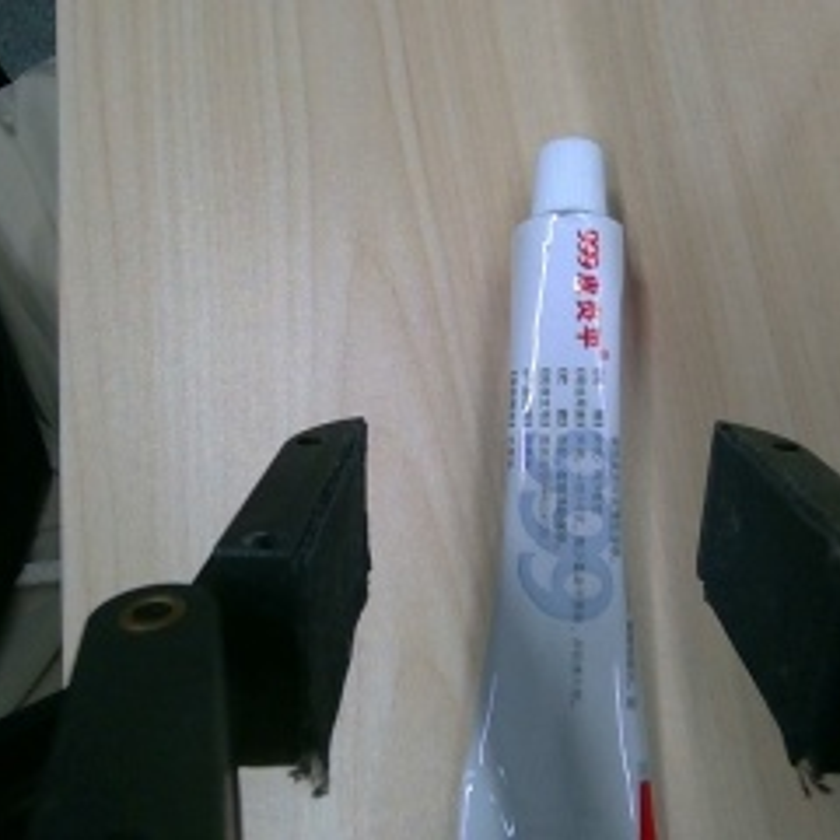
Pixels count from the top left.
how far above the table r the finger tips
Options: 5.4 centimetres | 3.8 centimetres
3.8 centimetres
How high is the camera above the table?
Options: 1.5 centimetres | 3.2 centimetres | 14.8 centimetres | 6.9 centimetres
14.8 centimetres
